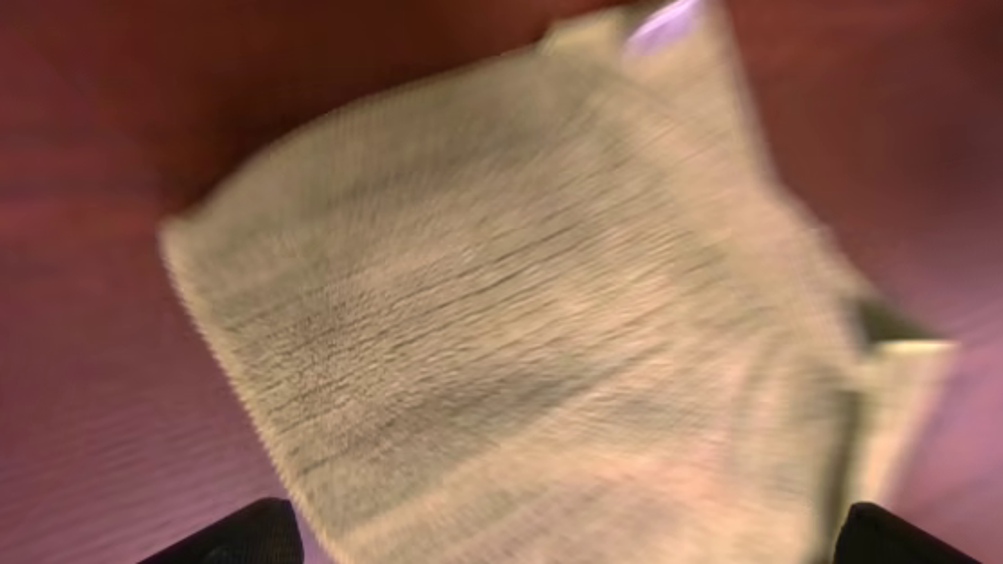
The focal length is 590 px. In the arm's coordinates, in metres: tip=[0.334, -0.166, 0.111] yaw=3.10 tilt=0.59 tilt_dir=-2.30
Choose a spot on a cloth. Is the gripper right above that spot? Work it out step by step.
Cloth: at (519, 296)
Where the gripper would land: (424, 413)
Offset right in the image ≈ 0.035 m
Offset up in the image ≈ 0.043 m
Image right, in the arm's axes = (cos(yaw), sin(yaw)) = (cos(3.10), sin(3.10)) = (-0.999, 0.042)
Image up, in the arm's axes = (-sin(yaw), cos(yaw)) = (-0.042, -0.999)
Move = offset right × image right + offset up × image up = 0.035 × (-0.999, 0.042) + 0.043 × (-0.042, -0.999) = (-0.037, -0.041) m
Target = tip + move = (0.334, -0.166) + (-0.037, -0.041) = (0.297, -0.207) m
Length of the move = √((-0.037)² + (-0.041)²) = 0.055 m
Lined up (within 0.02 m)? 0.055 ≥ 0.02, so no
